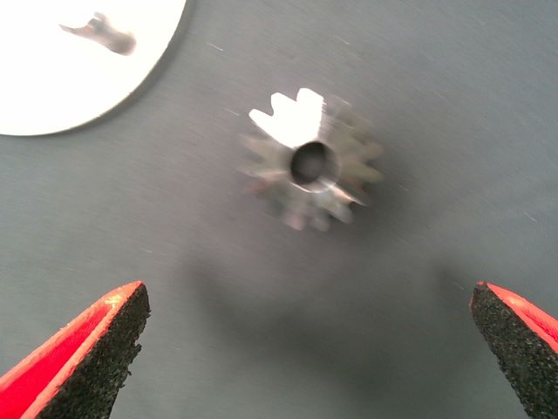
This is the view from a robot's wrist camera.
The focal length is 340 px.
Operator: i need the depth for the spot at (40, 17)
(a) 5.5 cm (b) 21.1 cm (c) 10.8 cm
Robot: c
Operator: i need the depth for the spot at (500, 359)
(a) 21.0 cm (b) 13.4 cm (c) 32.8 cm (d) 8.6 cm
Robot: d
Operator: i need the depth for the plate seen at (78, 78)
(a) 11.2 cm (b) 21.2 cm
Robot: a
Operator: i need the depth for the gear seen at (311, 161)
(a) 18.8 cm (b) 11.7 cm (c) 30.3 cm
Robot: b
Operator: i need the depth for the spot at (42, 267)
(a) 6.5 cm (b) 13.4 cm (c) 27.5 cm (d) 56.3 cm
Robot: b
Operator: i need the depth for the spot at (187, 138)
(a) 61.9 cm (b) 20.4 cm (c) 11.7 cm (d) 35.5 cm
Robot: c
